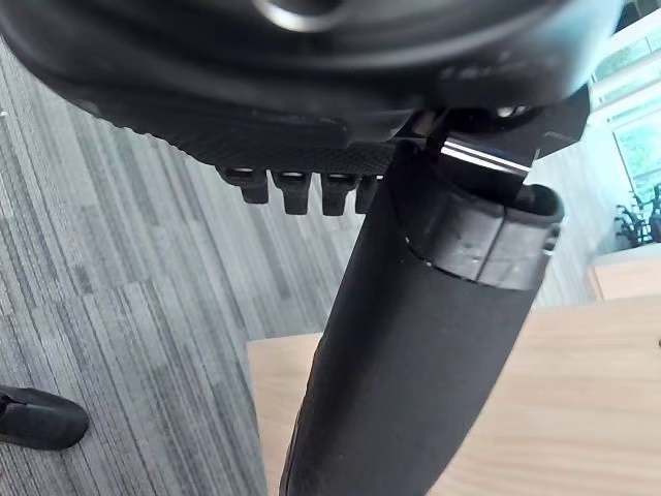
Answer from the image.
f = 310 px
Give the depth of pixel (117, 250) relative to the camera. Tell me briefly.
That's 570 millimetres.
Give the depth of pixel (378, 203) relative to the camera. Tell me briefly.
Roughly 53 millimetres from the viewpoint.
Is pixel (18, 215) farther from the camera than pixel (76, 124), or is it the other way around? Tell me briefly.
Pixel (76, 124) is deeper.
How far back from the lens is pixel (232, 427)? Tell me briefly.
Its depth is about 610 millimetres.
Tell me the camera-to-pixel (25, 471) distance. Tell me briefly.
It's about 415 millimetres away.
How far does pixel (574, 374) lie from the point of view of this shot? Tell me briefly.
209 millimetres, roughly.
